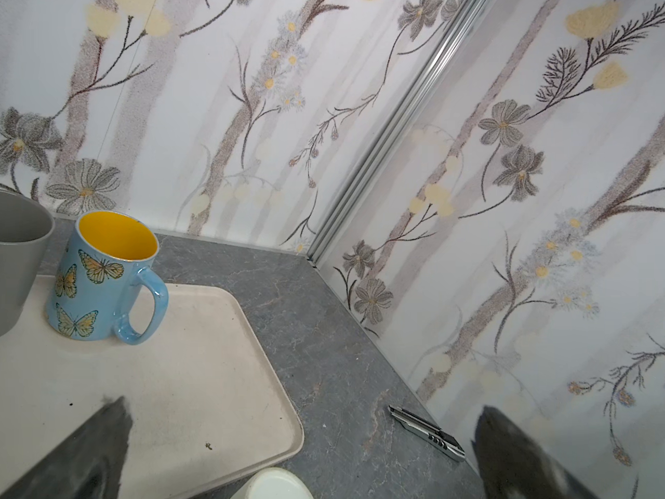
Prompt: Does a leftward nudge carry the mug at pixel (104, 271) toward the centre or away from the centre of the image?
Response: Away from the centre

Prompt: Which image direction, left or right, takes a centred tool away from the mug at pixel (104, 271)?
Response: Right

